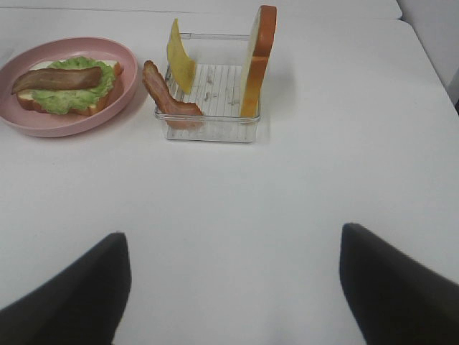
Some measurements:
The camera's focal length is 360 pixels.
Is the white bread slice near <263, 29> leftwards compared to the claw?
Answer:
no
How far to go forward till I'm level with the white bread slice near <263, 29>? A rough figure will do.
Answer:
Roughly 0.33 meters ahead of the tips.
